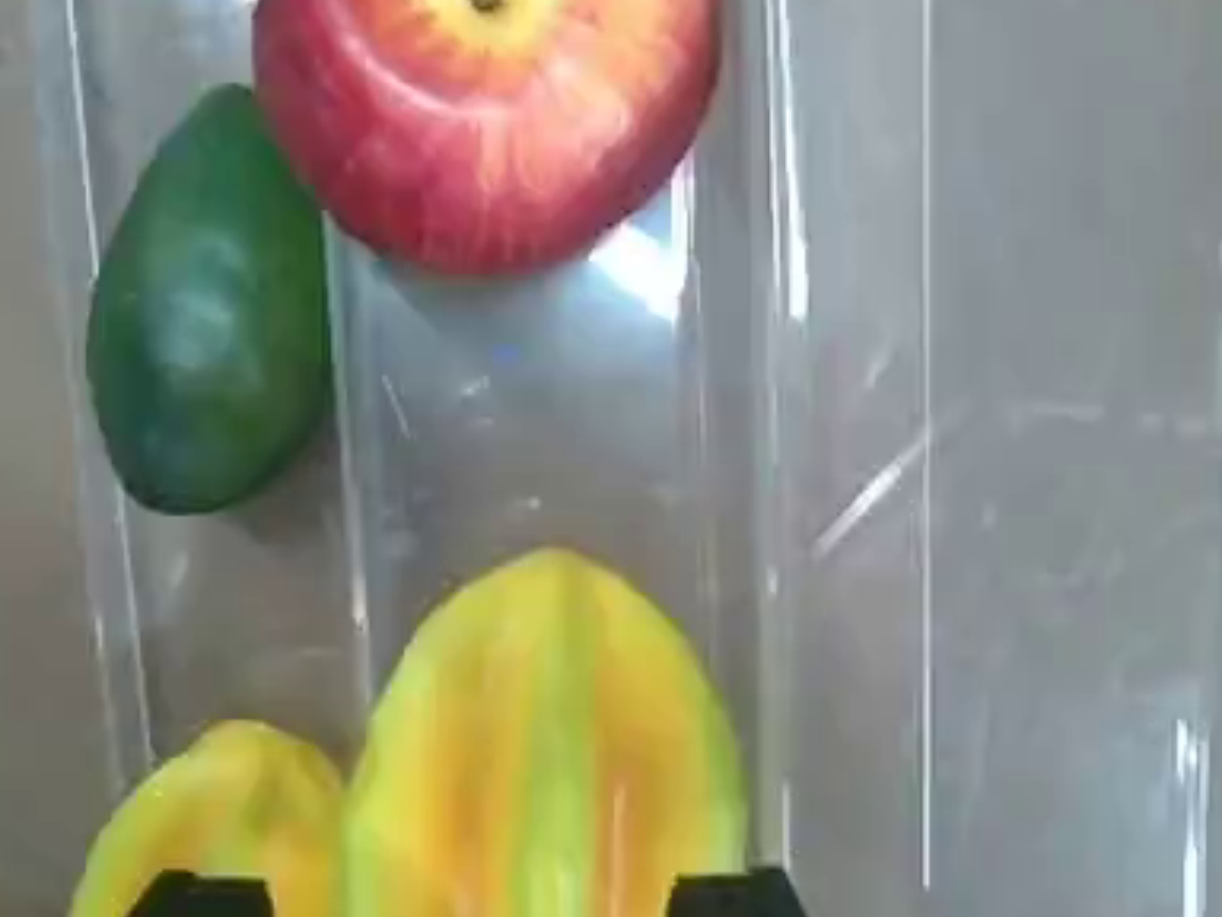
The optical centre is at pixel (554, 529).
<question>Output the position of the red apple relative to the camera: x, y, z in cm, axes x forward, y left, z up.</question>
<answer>[18.2, 1.0, 7.7]</answer>
